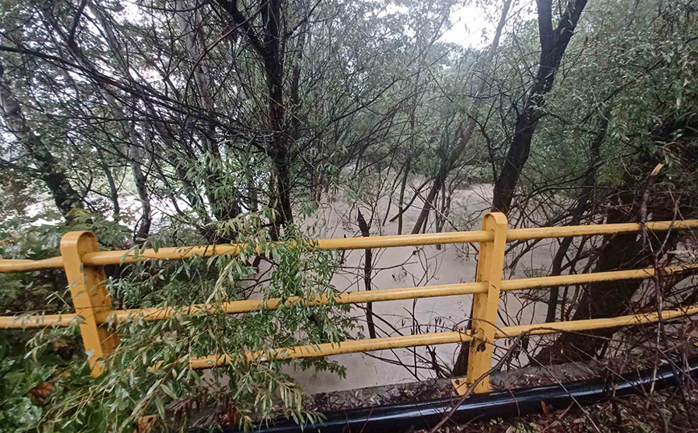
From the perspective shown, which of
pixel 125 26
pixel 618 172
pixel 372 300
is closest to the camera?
pixel 372 300

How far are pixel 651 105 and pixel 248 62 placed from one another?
3.54 metres

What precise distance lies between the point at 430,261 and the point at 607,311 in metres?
5.29

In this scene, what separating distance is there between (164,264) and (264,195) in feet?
3.58

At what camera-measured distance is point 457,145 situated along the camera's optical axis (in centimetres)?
761

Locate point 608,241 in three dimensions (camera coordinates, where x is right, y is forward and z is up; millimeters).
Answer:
(2507, 2883, -237)

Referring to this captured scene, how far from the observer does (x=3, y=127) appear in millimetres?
4090

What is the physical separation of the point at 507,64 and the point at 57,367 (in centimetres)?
708

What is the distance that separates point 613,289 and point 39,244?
4.78m

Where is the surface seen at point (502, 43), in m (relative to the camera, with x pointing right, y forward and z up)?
(3.31, 6.44, 3.74)

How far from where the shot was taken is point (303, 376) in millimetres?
4422

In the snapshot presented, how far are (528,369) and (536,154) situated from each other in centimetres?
428

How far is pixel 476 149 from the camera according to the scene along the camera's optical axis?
7625mm

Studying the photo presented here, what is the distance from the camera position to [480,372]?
1797 millimetres

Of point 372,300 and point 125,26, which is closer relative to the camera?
point 372,300

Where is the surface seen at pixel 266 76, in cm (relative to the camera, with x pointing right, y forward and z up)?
(-75, 272, 127)

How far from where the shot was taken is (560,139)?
4.35m

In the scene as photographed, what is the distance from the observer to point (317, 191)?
10.1 feet

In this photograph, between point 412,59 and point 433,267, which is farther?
point 433,267

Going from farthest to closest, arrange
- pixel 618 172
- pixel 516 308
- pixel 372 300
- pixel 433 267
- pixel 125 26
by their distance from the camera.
pixel 433 267 → pixel 516 308 → pixel 125 26 → pixel 618 172 → pixel 372 300

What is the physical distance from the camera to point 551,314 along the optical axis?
4.32 m

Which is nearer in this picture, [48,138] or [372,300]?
[372,300]

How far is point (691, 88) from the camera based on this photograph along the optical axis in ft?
6.82
